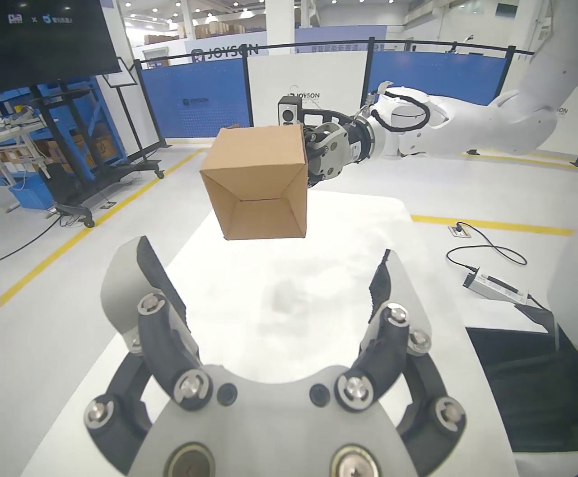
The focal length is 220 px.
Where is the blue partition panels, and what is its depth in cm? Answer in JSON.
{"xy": [203, 97], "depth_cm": 281.7}
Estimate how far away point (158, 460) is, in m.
0.042
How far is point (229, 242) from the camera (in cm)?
54.5
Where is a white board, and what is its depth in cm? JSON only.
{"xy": [312, 76], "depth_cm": 245.4}
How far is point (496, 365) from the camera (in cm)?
57.0
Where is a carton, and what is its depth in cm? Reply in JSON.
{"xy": [255, 181], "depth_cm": 17.4}
